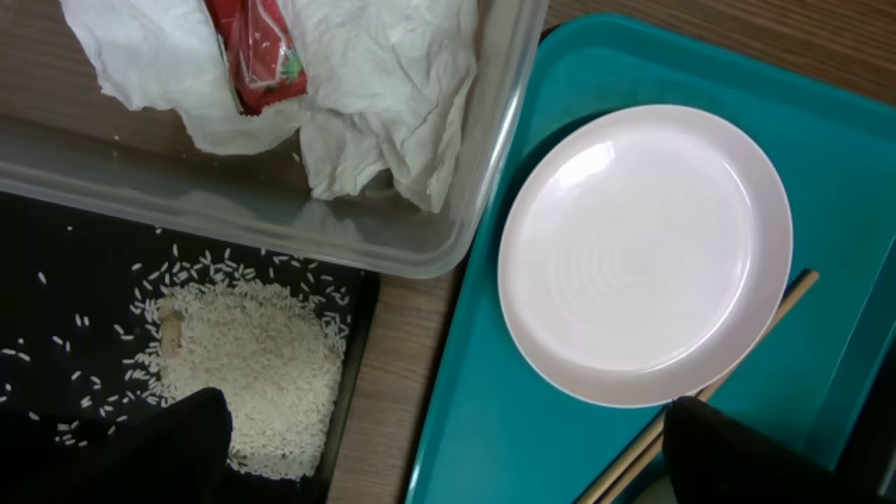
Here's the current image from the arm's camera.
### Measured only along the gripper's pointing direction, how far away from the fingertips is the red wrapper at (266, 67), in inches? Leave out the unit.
6

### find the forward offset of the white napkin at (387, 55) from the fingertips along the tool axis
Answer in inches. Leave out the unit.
7

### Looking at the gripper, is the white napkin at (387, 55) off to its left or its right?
left

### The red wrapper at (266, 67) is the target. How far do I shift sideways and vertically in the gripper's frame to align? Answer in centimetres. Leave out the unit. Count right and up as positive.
(-9, 6)

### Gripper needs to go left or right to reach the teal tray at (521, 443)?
right

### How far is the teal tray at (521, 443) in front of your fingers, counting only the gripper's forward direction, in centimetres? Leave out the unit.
15

